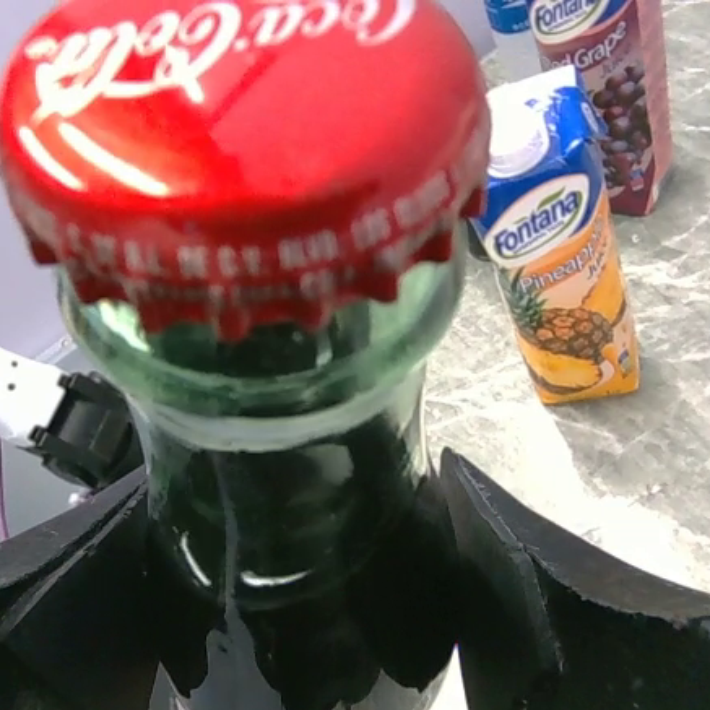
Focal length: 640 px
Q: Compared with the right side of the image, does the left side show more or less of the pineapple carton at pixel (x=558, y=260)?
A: Less
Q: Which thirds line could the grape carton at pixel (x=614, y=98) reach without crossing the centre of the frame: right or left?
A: Right
